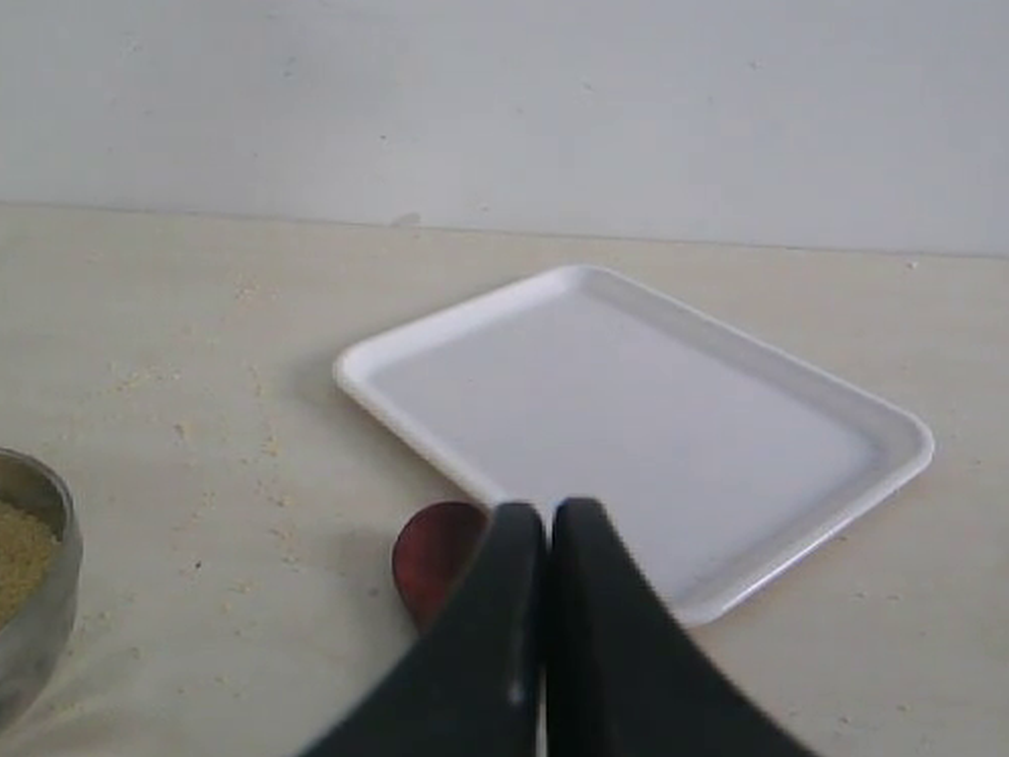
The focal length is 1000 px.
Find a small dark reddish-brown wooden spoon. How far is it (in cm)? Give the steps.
Location: (433, 548)
Opposite edges: (403, 602), (460, 501)
Size in the image = sqrt((460 - 403)^2 + (602 - 501)^2) = 116 px
Real size: about 4.6 cm
Depth = focal length * real size / size in the image = 1000 * 4.6 / 116 = 39.7 cm
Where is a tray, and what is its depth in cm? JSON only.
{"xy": [569, 382], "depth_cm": 52.9}
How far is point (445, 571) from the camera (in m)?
0.385
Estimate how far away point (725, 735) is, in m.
0.071
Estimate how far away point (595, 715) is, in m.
0.074
